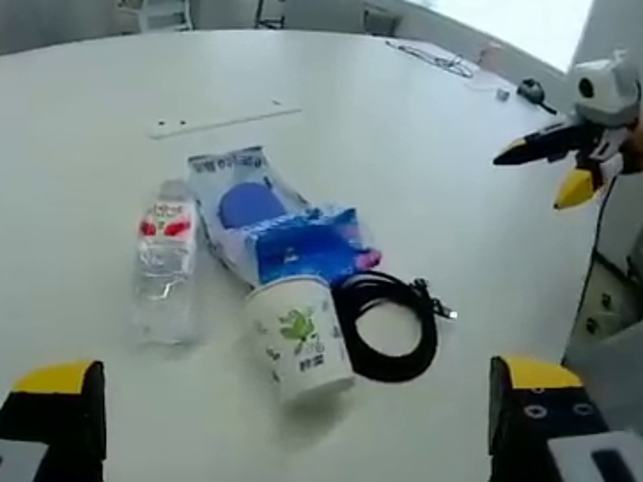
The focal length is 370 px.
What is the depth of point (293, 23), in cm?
166.1
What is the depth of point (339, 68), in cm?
99.1
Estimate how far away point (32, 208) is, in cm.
33.8
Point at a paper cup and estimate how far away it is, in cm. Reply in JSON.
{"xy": [293, 319], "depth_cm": 24.3}
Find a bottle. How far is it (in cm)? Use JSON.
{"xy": [167, 319], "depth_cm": 26.0}
